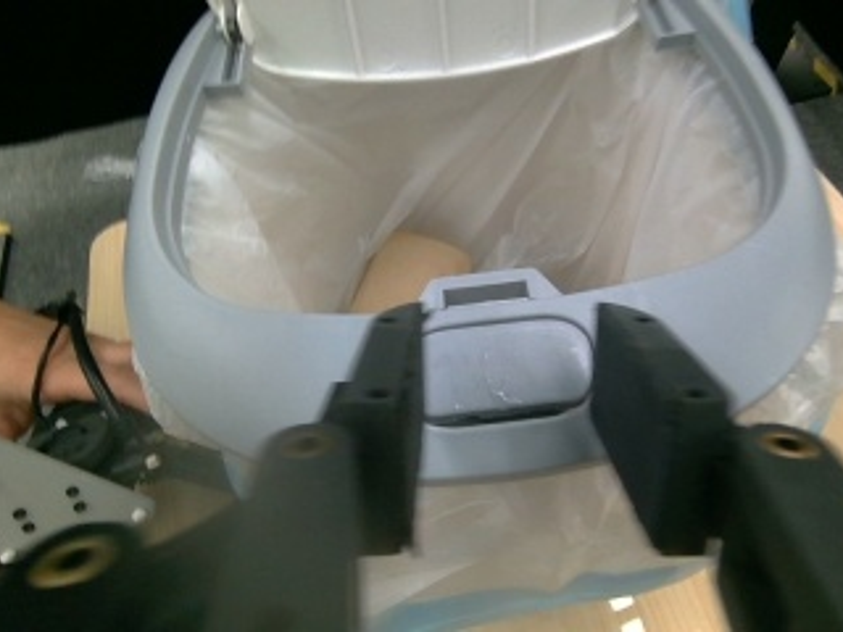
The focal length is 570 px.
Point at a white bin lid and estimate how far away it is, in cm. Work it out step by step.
Position in the image: (346, 40)
Opposite edges: (246, 40), (601, 40)
Size in pixels = 601 - 246 = 355 px
True size ≈ 13.2 cm
Depth = focal length * true size / size in pixels = 570 * 13.2 / 355 = 21.2 cm
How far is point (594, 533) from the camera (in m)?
0.140
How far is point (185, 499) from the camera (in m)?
0.302
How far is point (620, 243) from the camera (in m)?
0.292
